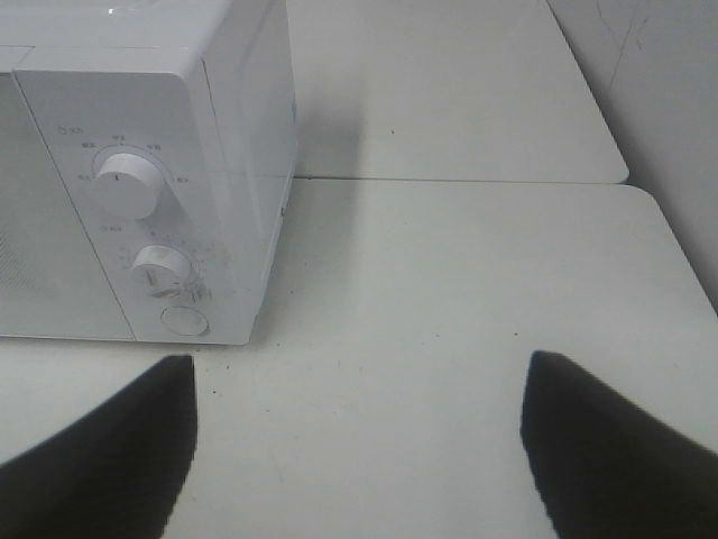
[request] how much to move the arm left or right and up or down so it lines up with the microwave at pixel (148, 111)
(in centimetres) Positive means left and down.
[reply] +11.1, -3.2
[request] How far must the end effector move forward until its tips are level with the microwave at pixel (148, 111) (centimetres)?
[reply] 21.6
